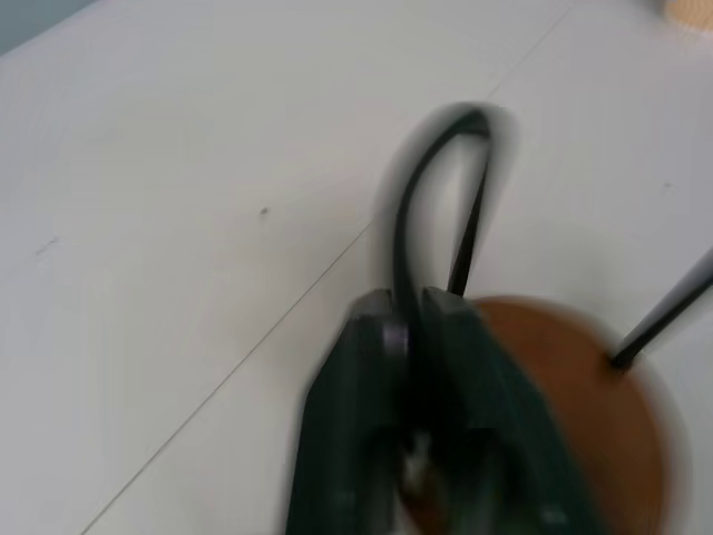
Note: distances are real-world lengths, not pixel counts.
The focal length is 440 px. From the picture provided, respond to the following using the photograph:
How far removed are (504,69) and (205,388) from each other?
26.4cm

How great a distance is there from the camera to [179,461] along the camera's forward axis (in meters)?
0.178

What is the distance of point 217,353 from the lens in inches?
7.94

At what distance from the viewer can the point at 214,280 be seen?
0.223 m

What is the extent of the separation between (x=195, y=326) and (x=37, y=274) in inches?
4.01

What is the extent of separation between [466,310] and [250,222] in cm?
18.5

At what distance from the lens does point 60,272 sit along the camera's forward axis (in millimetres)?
234

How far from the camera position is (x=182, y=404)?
191 mm

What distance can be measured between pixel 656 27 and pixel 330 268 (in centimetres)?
28.4

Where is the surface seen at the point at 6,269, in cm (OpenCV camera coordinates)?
(-19.4, 0.0, 24.0)

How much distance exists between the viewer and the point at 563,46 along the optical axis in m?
0.297

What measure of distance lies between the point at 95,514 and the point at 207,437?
0.051 meters

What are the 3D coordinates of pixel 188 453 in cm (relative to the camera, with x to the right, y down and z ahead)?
(-6.9, 7.6, 18.0)

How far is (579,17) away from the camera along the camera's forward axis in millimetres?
314

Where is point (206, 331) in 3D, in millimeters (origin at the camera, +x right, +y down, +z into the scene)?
(-71, 30, 208)

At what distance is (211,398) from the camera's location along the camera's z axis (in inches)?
7.52

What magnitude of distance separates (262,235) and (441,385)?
182 mm

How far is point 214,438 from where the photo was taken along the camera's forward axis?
0.595ft
